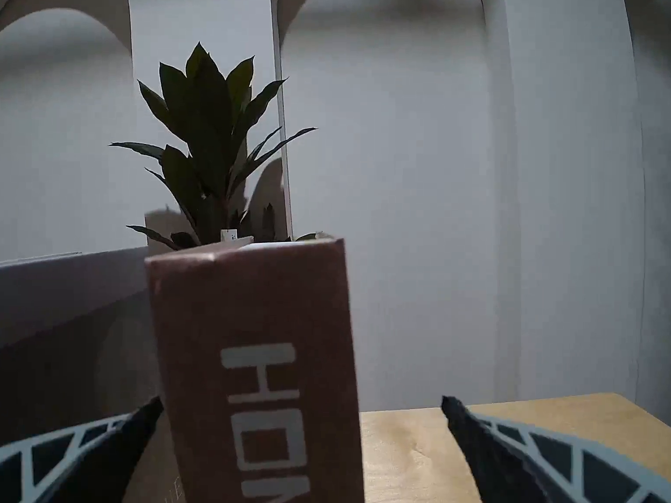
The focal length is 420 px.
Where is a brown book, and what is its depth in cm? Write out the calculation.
Location: (254, 341)
Opposite edges: (186, 498), (362, 482)
Apparent size = √((362 − 186)² + (498 − 482)²) = 177 px
Real size ≈ 3.9 cm
Depth = focal length × real size ÷ apparent size = 420 × 3.9 ÷ 177 = 9.3 cm
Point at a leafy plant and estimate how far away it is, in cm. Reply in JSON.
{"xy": [207, 106], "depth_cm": 109.5}
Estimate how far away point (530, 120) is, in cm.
135.6
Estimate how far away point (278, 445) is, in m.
0.09
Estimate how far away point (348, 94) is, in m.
1.55
